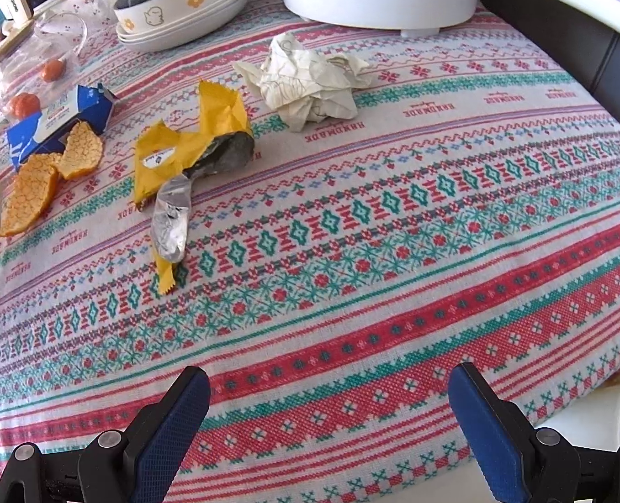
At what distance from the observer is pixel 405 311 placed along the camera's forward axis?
0.157 metres

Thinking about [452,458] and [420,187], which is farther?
[420,187]

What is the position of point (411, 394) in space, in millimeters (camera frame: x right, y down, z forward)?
(45, 64, 138)

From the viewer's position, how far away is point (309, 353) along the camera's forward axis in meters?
0.155

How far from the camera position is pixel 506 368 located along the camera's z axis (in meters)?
0.135

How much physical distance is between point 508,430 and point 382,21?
1.040 ft

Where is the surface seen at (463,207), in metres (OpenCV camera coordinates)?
(0.085, -0.026, 0.177)

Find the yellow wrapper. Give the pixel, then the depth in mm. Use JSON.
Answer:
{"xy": [185, 146], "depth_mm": 176}

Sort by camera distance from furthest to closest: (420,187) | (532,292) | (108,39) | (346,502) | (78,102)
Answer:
(108,39) → (78,102) → (420,187) → (532,292) → (346,502)

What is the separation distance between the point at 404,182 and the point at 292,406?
137 mm

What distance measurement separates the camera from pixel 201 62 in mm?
289

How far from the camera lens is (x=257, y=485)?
5.02 inches

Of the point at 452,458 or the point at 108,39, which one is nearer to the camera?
the point at 452,458

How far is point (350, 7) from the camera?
0.808 feet

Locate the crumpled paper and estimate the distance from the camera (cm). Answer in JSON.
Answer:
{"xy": [309, 83], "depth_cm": 19.2}

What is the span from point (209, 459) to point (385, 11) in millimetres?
349

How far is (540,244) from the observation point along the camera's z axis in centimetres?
16.1

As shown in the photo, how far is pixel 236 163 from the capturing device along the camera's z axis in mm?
202

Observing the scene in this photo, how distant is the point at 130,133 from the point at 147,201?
93mm
